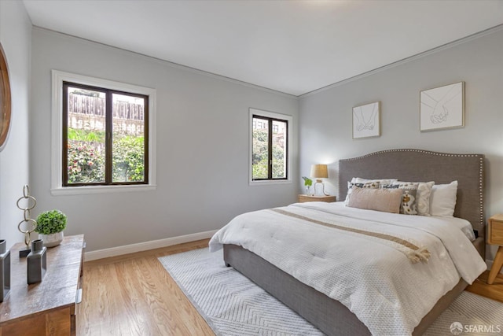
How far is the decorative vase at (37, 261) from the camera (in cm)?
114.5
